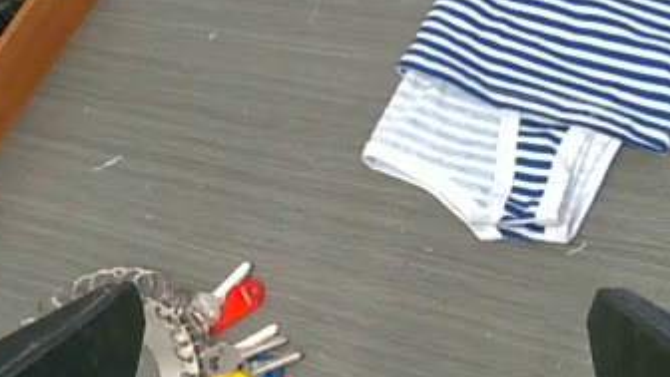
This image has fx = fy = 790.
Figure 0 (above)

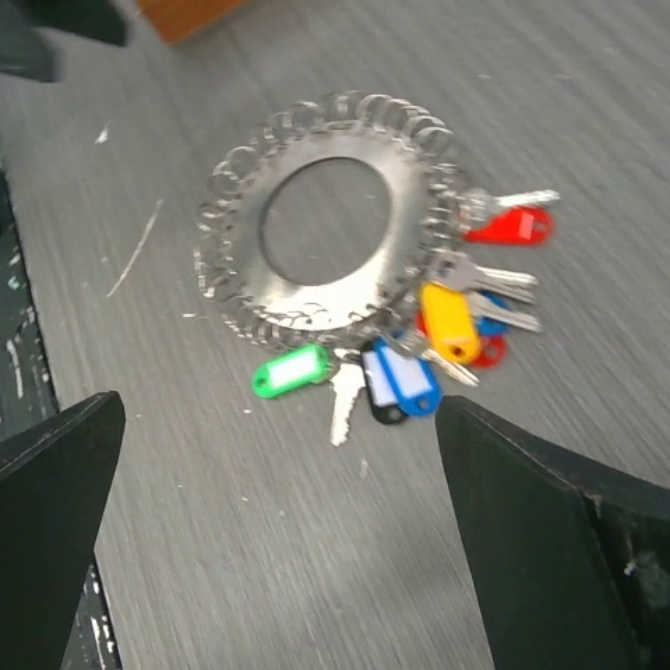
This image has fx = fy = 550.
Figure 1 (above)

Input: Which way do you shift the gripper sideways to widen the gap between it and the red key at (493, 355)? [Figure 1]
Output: left
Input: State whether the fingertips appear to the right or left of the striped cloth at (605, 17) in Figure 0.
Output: left
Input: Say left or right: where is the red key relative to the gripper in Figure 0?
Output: left
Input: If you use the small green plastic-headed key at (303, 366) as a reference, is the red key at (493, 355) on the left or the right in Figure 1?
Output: right
